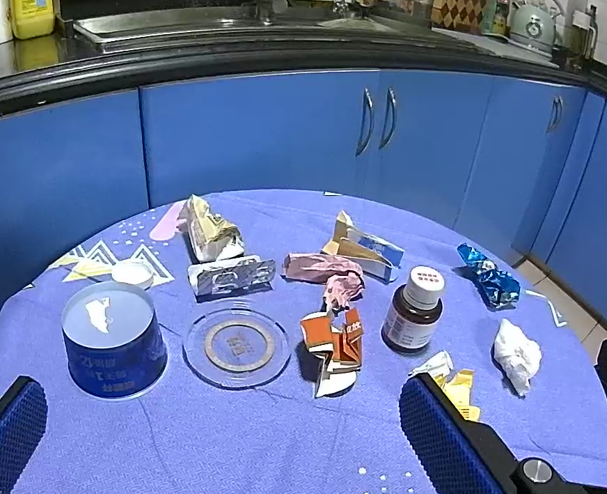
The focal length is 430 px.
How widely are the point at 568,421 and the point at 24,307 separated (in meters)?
0.505

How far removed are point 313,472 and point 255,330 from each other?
0.440ft

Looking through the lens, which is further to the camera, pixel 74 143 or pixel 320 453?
pixel 74 143

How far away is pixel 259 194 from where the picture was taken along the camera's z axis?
1.787 feet

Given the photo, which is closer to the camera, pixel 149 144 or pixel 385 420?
pixel 385 420

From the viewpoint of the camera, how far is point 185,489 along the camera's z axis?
0.763ft

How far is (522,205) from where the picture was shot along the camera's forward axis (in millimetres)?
1218

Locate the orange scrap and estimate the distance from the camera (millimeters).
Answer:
(330, 340), 314 millimeters

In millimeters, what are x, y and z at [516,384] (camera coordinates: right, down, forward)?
(193, 116, 332)

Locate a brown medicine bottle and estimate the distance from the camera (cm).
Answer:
[414, 309], 33.7 cm

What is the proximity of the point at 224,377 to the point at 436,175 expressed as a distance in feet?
2.316

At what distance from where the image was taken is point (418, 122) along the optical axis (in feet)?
2.462

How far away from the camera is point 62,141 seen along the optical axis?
1.361 feet

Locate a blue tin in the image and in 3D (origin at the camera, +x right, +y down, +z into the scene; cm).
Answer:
(113, 340), at (-12.4, 6.2, 25.9)

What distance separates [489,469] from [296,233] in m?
0.419

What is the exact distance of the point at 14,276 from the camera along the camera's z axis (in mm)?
457

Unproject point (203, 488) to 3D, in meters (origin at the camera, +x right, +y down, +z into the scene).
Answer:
(-0.057, 0.152, 0.235)

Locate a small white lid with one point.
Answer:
(132, 274)

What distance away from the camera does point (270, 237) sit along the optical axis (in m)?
0.470

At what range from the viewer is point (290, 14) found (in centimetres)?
92.5

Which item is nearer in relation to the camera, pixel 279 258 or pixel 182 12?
pixel 279 258

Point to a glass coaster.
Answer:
[237,347]
